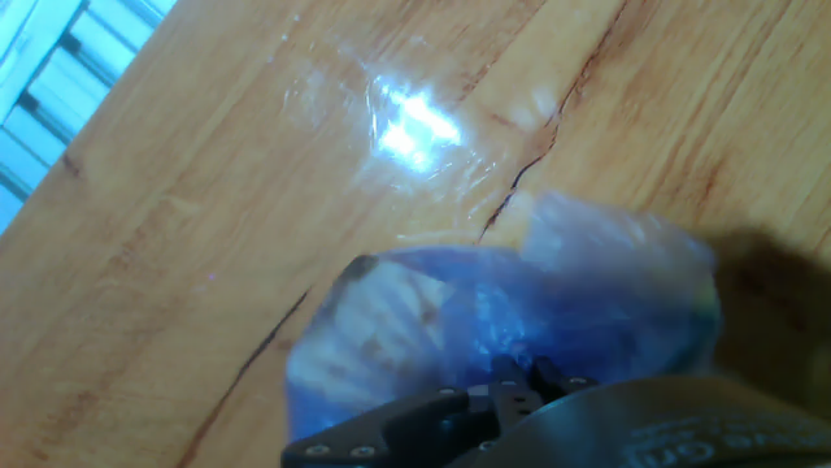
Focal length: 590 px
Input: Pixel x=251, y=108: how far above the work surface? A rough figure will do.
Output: 0in.
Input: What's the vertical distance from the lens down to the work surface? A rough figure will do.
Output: 13in.
